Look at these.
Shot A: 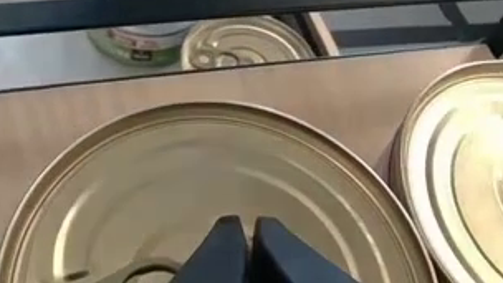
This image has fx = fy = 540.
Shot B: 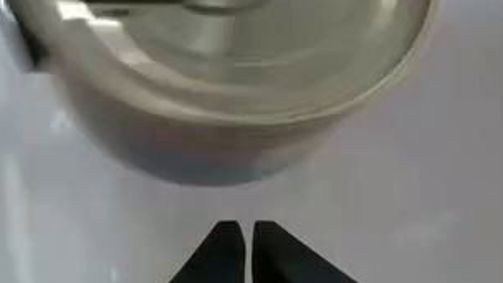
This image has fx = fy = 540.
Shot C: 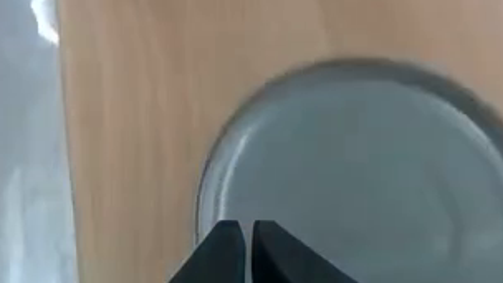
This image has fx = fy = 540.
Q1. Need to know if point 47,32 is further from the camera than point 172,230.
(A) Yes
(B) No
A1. (A)

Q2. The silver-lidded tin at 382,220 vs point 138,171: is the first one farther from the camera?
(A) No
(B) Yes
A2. (A)

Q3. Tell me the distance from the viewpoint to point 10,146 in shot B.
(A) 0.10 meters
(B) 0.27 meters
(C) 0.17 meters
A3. (B)

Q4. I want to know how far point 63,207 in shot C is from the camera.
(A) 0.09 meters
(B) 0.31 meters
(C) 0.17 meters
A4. (B)

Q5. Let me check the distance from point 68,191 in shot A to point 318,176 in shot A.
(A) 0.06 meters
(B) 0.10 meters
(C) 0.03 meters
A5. (A)

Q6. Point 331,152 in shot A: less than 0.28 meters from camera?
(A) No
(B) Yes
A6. (B)

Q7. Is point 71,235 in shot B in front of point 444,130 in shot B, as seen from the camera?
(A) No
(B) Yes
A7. (B)

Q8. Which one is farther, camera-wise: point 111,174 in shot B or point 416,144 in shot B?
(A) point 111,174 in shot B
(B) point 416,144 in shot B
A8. (B)

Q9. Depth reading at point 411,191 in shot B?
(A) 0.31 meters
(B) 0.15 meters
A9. (A)

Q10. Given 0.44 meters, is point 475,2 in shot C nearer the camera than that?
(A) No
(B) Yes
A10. (B)

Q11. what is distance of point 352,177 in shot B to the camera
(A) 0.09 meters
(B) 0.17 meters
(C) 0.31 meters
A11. (C)

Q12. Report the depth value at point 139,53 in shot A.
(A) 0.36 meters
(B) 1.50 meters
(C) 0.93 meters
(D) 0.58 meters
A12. (A)

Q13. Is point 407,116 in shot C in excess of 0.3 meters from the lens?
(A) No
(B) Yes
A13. (A)

